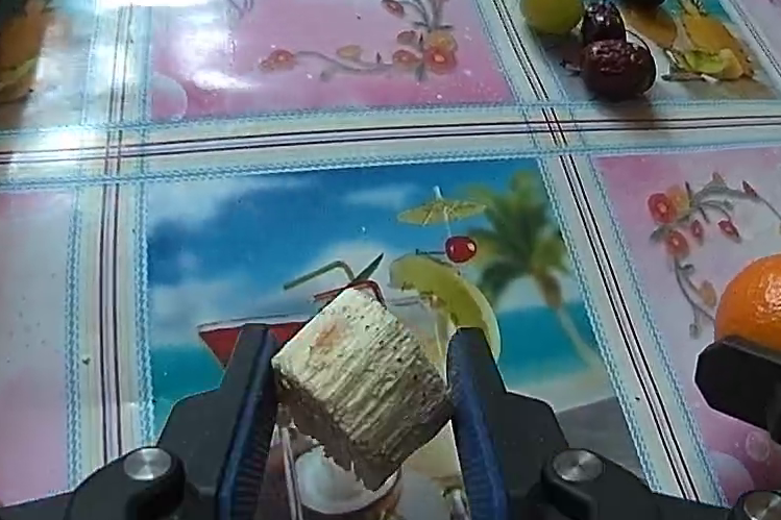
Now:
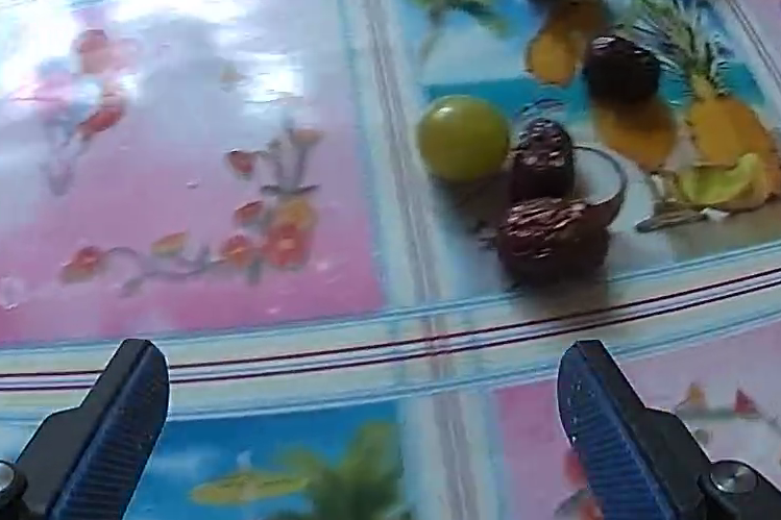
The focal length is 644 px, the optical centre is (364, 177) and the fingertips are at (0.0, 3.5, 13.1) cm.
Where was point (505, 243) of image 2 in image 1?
[590, 66]
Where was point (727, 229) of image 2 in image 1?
[718, 88]
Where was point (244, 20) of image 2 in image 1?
out of view
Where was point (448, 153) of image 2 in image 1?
[546, 10]
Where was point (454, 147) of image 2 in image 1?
[549, 7]
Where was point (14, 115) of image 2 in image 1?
out of view
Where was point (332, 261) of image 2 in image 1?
[473, 70]
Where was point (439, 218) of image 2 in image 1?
[538, 54]
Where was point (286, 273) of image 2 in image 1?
[442, 75]
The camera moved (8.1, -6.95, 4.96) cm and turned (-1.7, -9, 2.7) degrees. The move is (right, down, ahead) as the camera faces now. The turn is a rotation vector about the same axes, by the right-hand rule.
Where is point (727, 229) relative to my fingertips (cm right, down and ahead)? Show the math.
Match in image 1: (718, 88)
Lens distortion: too large to triangulate
Estimated depth ≈ 17.1 cm
Right of the camera ≈ 10.9 cm
Down from the camera ≈ 1.6 cm
Offset = (right, down, depth) - fingertips = (10.9, 1.6, 17.1) - (0.0, 3.5, 13.1) = (10.9, -1.9, 4.0) cm
Is that point where the fingertips would close? no
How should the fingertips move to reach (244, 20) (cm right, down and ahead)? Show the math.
Match in image 1: out of view, so can't triangulate
Estimated depth ≈ 21.6 cm
Right of the camera ≈ -4.1 cm
Down from the camera ≈ -5.5 cm
Offset = (right, down, depth) - fingertips = (-4.1, -5.5, 21.6) - (0.0, 3.5, 13.1) = (-4.1, -9.0, 8.5) cm
Is that point where the fingertips would close? no
